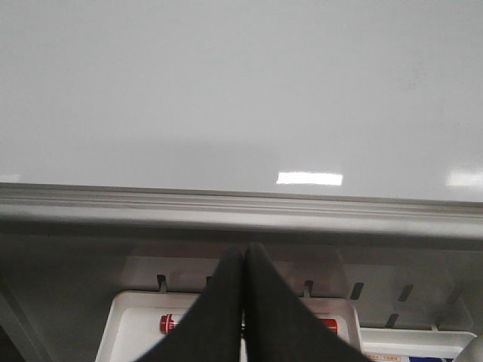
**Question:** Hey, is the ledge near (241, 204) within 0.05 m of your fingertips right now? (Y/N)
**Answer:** N

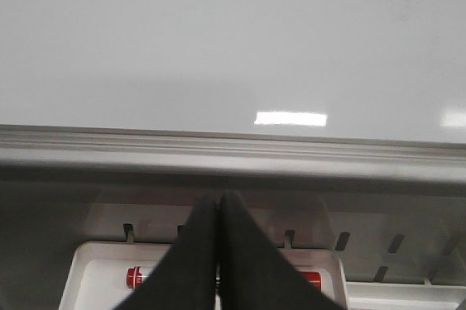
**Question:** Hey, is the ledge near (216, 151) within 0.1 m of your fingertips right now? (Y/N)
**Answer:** Y

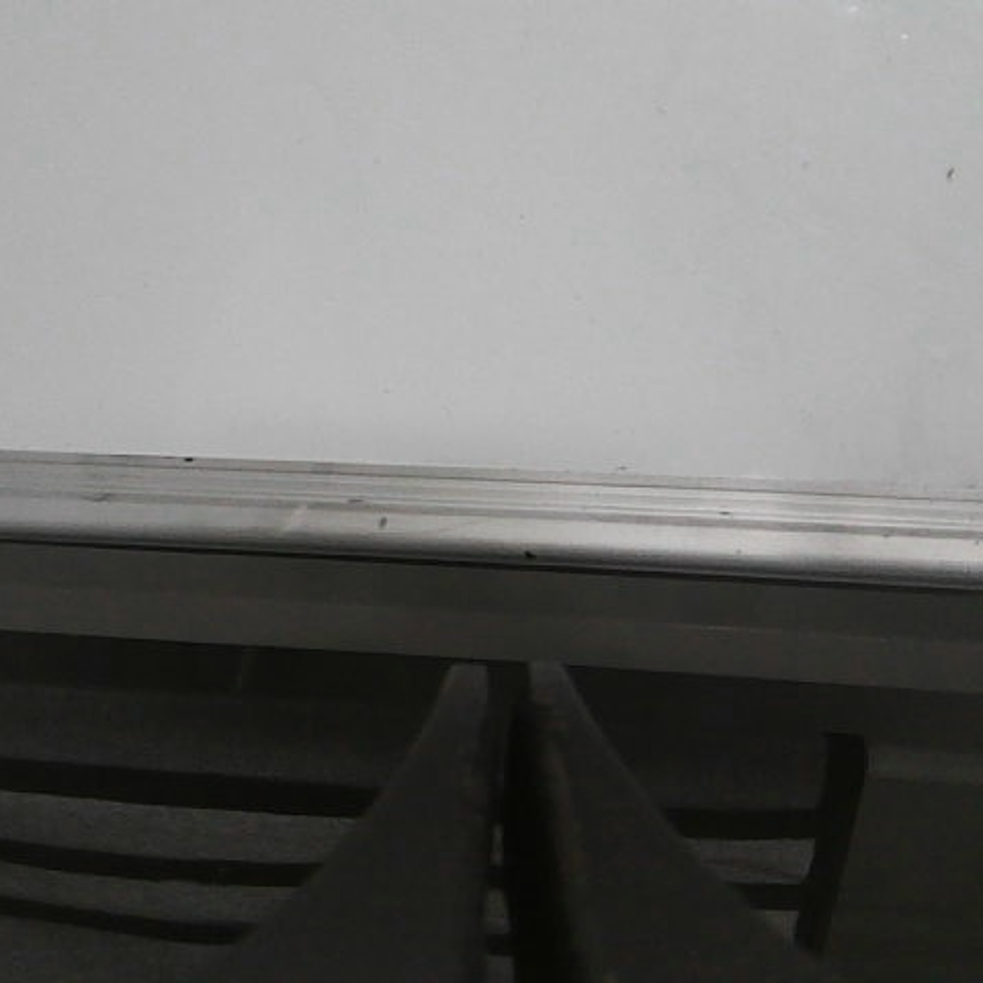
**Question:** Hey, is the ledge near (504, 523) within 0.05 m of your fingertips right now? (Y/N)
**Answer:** N

